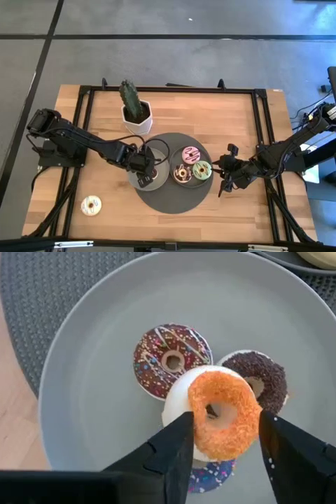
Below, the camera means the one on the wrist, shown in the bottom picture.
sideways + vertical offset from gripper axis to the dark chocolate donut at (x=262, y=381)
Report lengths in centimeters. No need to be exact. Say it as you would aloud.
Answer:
Right: three centimetres; up: zero centimetres
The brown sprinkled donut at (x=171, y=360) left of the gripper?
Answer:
Yes
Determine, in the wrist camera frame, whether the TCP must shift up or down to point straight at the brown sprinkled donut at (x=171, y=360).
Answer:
Up
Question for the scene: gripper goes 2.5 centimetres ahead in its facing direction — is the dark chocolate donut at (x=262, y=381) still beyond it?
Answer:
Yes
